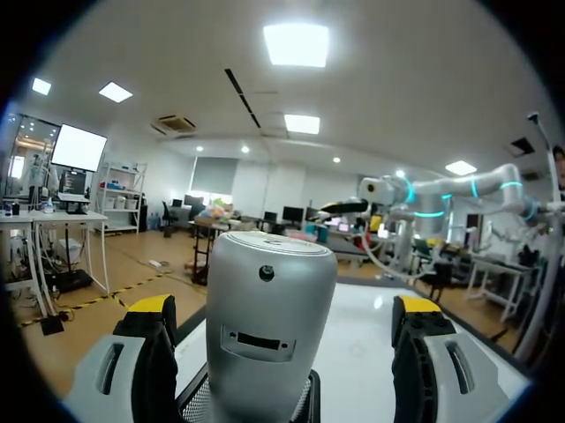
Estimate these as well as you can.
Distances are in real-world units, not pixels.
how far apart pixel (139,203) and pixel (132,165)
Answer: 1.00 meters.
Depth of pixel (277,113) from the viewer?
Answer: 2.79 meters.
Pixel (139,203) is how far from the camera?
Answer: 3.51 meters.
